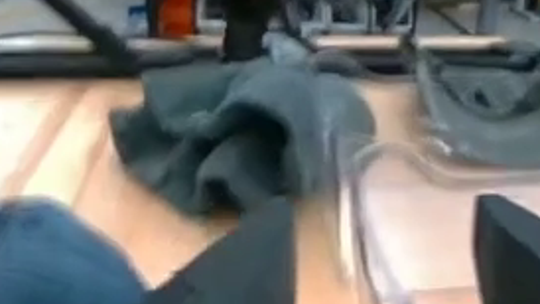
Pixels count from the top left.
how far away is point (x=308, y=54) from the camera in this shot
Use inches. About 29.9 in.
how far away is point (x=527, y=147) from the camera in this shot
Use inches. About 22.0 in.
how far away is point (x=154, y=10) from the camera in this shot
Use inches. About 115.9 in.
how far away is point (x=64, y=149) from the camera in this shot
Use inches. About 23.5 in.
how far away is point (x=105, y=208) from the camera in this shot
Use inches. About 19.7 in.
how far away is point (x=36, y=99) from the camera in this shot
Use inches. About 28.2 in.
